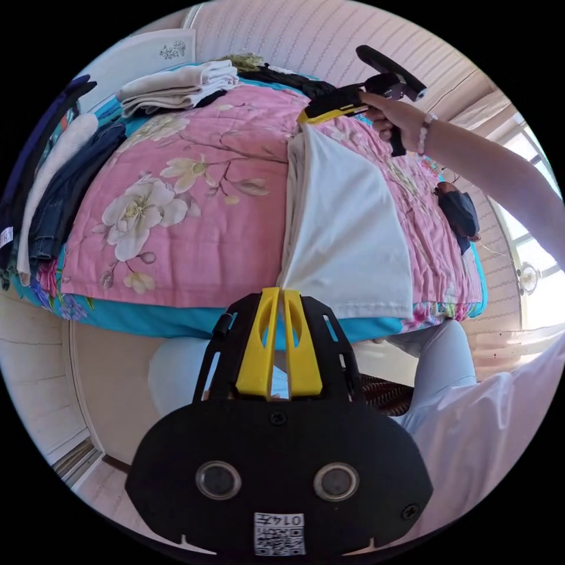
[request] Is it point (376, 399) or point (392, 278) that's closer to the camera?
[reply] point (392, 278)
[request] Taking 280 millimeters as the threshold, is point (255, 264) beyond it from the camera? Write 1 for yes and 0 for no.
[reply] 0
[request] Depth reading at point (369, 261)?
[reply] 262 millimeters
[request] Tell me how far it is between point (369, 261) and point (317, 140).
[reply] 249 millimeters
[request] At what distance from the camera does point (317, 140) appear?
[reply] 235 millimeters
